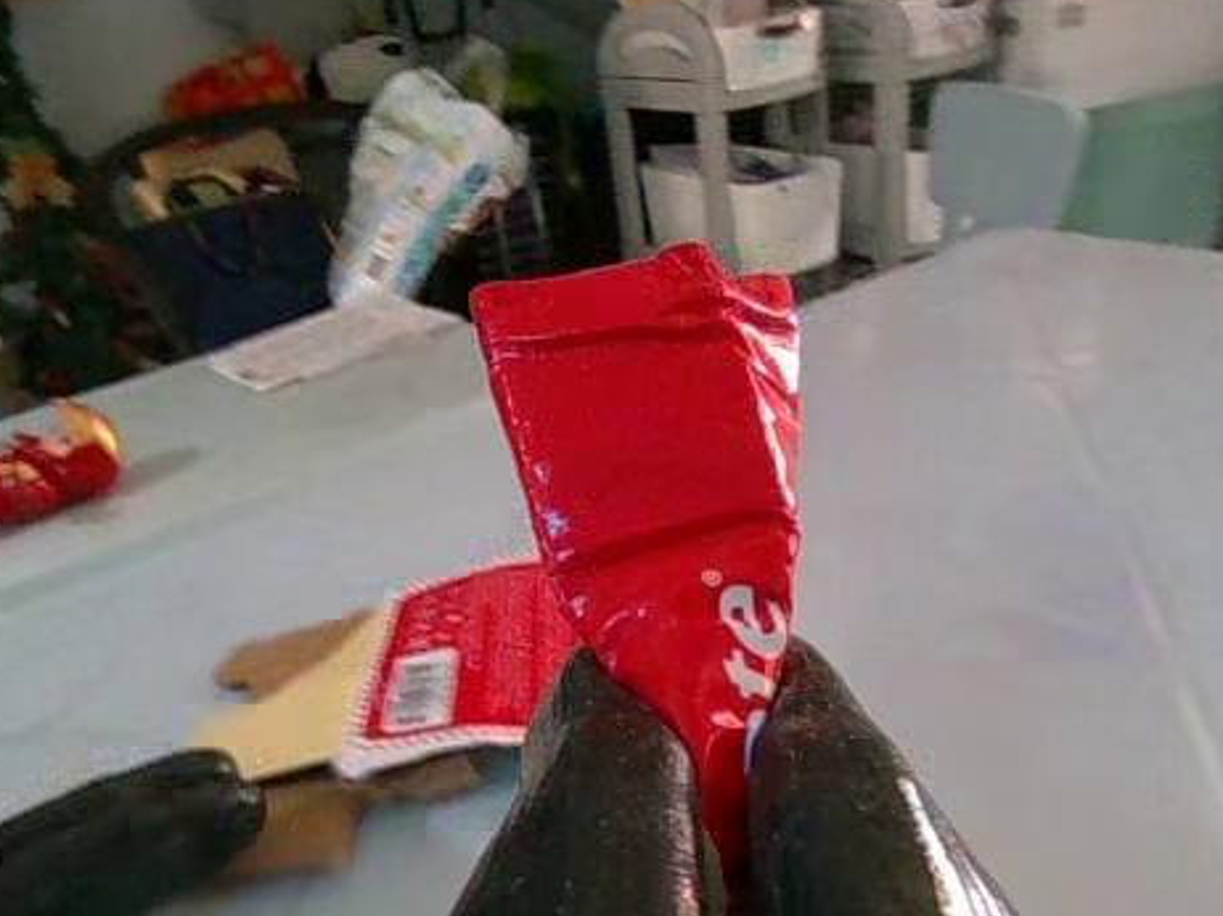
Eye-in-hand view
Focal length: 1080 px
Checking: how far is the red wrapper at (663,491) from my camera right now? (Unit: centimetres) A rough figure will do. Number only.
10
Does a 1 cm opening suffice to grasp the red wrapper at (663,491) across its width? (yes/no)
No.
